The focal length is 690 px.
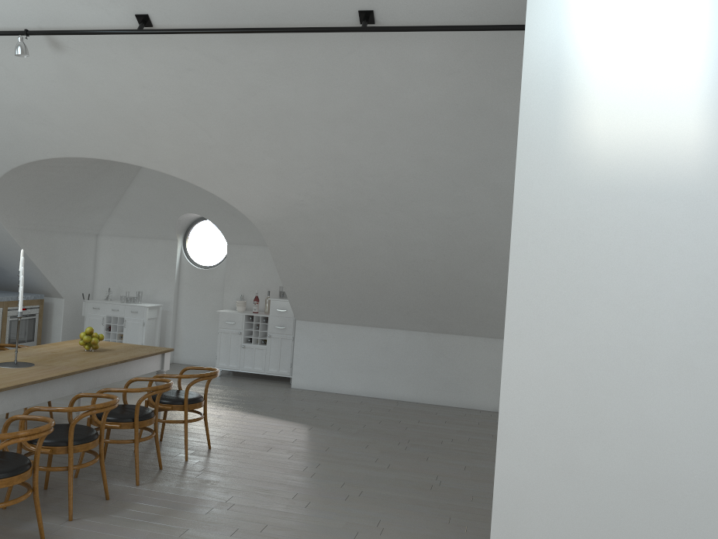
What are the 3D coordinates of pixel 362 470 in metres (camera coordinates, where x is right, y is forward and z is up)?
(0.03, 5.83, -1.69)

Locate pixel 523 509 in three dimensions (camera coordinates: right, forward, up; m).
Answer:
(0.85, 3.60, -1.24)

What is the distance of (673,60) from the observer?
3.45 meters

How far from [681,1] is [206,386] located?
182 inches

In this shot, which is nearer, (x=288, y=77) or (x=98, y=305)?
(x=288, y=77)

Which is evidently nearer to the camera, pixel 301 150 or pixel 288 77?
pixel 288 77

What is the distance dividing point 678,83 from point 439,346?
5.70 m

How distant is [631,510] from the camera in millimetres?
3488

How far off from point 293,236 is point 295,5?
116 inches

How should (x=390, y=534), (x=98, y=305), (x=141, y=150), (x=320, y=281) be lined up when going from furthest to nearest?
(x=98, y=305) → (x=320, y=281) → (x=141, y=150) → (x=390, y=534)

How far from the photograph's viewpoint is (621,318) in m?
3.50

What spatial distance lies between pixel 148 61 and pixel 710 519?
536 centimetres

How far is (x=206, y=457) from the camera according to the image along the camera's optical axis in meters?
5.85

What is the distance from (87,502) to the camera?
466cm

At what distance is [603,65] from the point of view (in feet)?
11.5

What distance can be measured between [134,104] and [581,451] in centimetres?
504

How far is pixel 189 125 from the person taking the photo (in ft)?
21.5

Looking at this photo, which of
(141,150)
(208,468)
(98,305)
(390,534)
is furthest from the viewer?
(98,305)

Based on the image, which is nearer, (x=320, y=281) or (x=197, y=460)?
(x=197, y=460)

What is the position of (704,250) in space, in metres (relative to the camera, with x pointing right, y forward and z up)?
(1.70, 3.41, 0.10)

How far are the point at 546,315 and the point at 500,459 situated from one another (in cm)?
79

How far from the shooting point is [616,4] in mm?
3503

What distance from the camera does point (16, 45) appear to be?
5.70 meters
